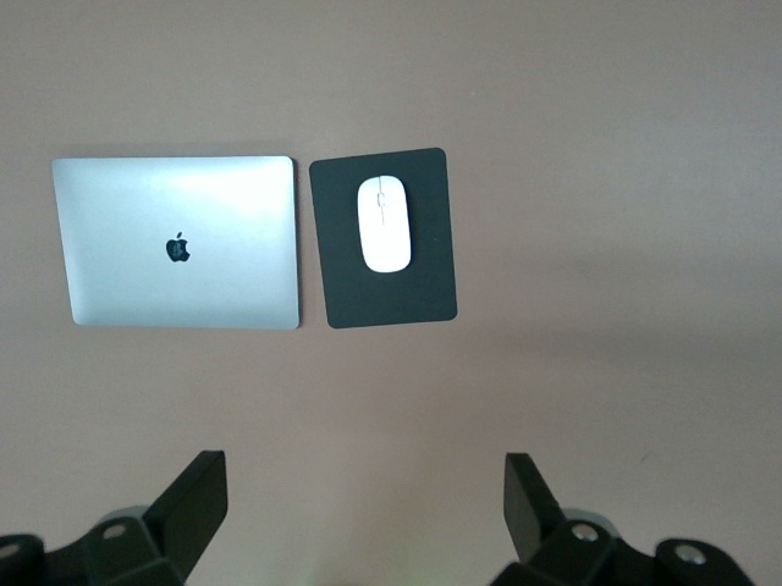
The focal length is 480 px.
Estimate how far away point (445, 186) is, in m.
0.561
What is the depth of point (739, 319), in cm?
57.1
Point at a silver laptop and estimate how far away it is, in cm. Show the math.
Pixel: (180, 243)
Edges: (62, 245), (295, 242)
Apparent size = sqrt((295 - 62)^2 + (245 - 242)^2) = 233 px
Actual size: about 30.5 cm
Distance from the camera = focal length * actual size / apparent size = 480 * 30.5 / 233 = 62.8 cm
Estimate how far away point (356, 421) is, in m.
0.627
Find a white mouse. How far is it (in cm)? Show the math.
Pixel: (384, 226)
Edges: (379, 176), (388, 272)
Apparent size = sqrt((388 - 379)^2 + (272 - 176)^2) = 96 px
Actual size: about 11.4 cm
Distance from the camera = focal length * actual size / apparent size = 480 * 11.4 / 96 = 57.0 cm
